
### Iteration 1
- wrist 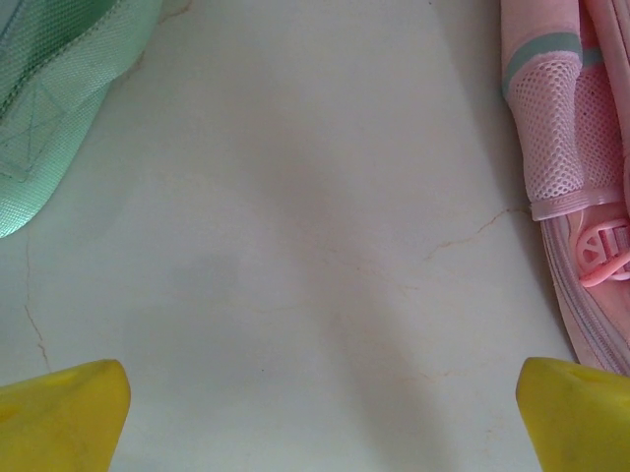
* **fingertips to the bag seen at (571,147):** 19.0 centimetres

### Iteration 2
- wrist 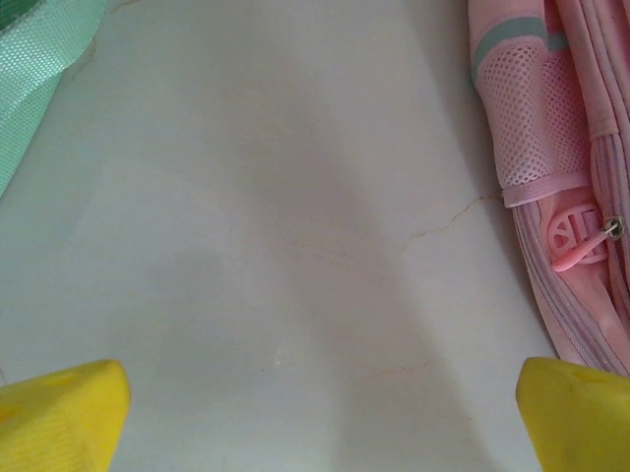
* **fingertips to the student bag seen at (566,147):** 21.1 centimetres

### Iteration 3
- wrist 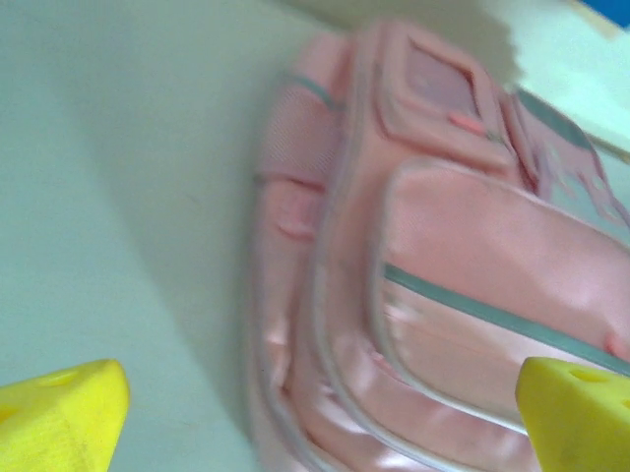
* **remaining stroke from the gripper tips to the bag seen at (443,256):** 13.7 centimetres
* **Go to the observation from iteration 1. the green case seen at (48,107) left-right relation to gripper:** left
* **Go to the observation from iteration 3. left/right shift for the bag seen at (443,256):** 7.5 centimetres to the right
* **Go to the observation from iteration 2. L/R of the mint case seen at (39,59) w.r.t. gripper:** left
